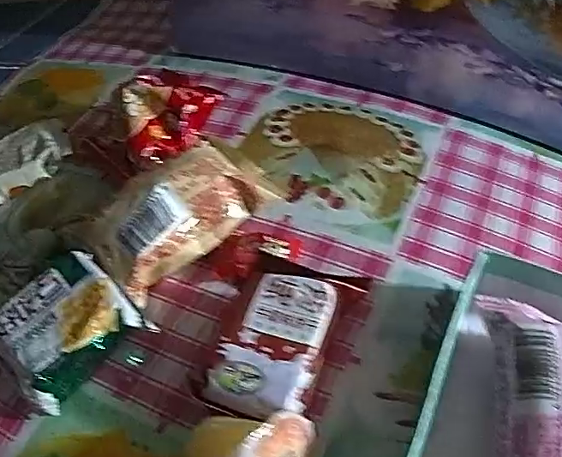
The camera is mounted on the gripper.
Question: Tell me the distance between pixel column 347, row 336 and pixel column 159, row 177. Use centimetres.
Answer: 11.9 cm.

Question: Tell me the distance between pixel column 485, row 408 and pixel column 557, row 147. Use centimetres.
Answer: 20.3 cm.

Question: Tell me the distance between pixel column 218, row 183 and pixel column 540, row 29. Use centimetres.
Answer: 22.4 cm.

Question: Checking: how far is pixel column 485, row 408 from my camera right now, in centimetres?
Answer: 20.4 cm.

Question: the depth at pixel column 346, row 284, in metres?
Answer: 0.231 m.

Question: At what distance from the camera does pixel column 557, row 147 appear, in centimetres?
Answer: 32.0 cm.

